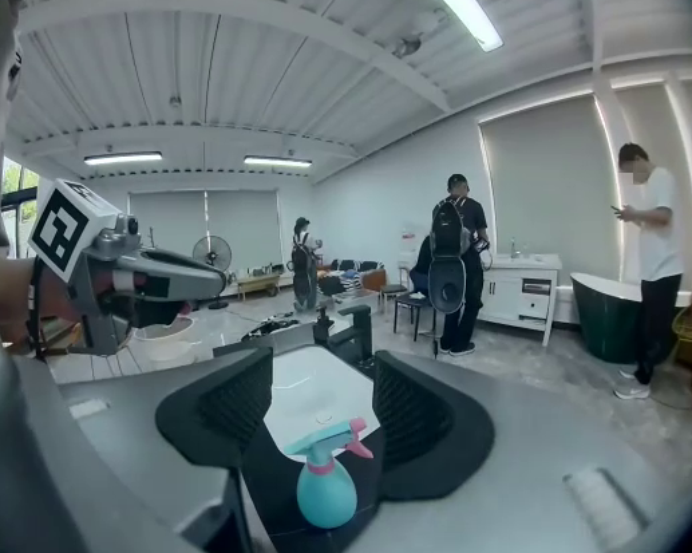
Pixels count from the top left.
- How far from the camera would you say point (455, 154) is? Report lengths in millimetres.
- 2297 mm.
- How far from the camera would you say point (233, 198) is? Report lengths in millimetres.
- 3909 mm.
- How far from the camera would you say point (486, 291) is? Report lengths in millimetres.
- 1947 mm.
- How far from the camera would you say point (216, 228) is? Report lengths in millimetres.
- 3810 mm.
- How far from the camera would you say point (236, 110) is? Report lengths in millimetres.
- 1730 mm.
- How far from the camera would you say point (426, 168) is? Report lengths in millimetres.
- 2658 mm.
